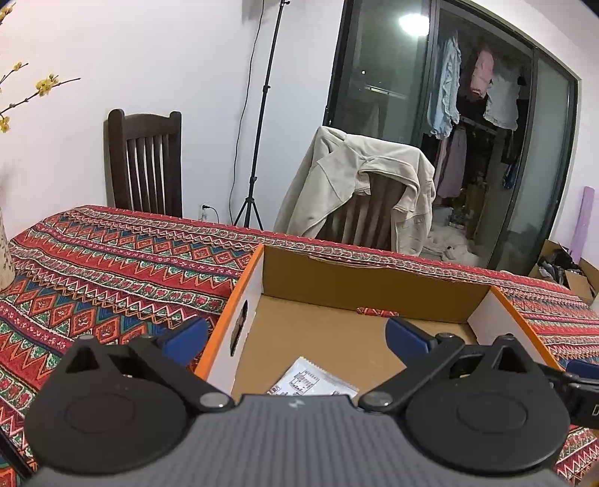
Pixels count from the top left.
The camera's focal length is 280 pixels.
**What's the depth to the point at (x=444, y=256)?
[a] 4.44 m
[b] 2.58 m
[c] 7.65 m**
[b] 2.58 m

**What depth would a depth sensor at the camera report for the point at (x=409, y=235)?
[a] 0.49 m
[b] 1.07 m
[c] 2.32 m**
[b] 1.07 m

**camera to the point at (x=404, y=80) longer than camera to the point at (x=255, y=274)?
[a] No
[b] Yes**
[b] Yes

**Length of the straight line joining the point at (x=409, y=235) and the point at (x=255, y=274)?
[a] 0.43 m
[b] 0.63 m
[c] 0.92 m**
[c] 0.92 m

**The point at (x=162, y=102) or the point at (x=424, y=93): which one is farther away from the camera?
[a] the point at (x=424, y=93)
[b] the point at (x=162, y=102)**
[a] the point at (x=424, y=93)

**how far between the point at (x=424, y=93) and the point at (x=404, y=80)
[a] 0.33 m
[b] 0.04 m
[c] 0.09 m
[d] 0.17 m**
[d] 0.17 m

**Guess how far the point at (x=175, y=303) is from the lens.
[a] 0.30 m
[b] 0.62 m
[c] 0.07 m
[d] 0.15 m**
[a] 0.30 m

